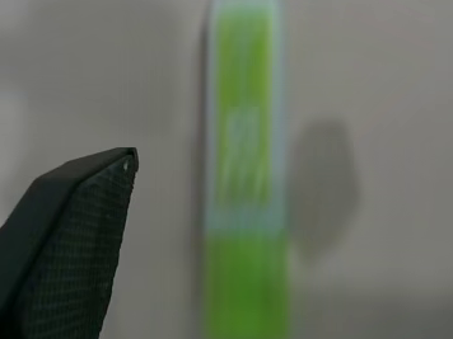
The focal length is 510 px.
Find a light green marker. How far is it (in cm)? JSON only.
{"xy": [244, 240], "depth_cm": 15.8}
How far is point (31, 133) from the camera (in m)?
0.173
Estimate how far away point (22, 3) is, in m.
0.183
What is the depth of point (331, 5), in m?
0.165
